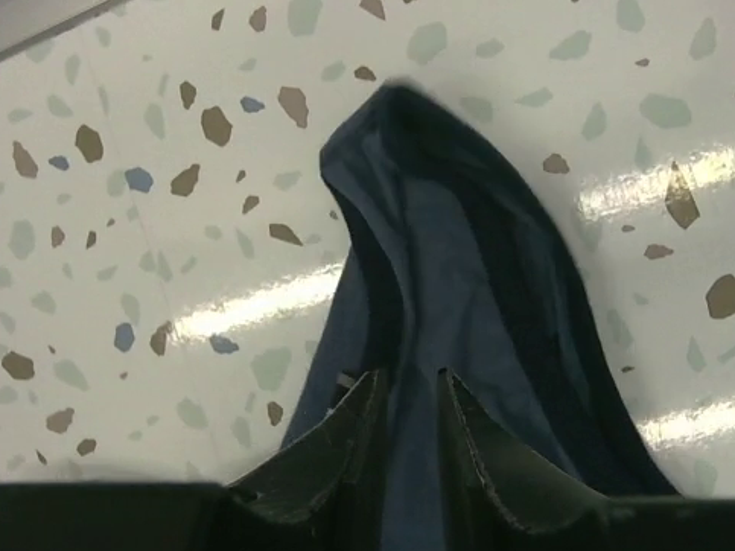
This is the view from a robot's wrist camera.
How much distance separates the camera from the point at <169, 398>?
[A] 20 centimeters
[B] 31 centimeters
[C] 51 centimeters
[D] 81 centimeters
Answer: B
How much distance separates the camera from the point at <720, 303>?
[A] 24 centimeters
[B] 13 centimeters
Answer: A
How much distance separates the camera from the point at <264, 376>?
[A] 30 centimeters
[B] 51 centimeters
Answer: A
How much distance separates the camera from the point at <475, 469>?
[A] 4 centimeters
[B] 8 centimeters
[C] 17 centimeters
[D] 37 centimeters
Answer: B
